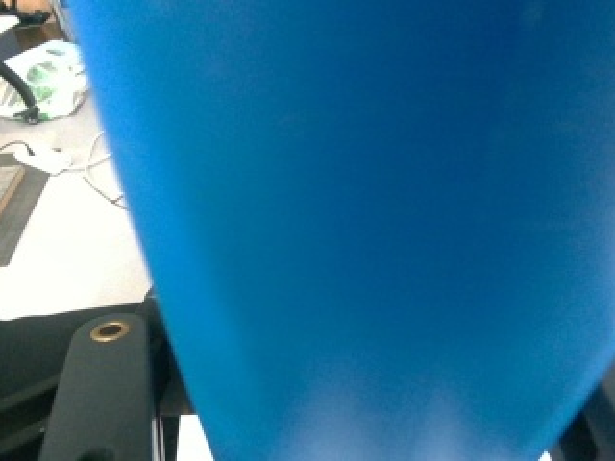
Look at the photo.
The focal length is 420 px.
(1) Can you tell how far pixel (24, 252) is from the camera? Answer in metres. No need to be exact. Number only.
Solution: 1.57
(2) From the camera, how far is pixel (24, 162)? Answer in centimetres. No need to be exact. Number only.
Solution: 206
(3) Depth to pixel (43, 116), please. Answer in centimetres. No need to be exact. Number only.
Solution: 249
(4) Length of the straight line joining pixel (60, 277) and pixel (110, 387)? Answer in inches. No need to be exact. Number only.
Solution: 64
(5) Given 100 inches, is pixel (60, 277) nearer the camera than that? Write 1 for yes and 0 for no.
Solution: 1
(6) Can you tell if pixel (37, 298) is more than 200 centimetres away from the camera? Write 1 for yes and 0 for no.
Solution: 0
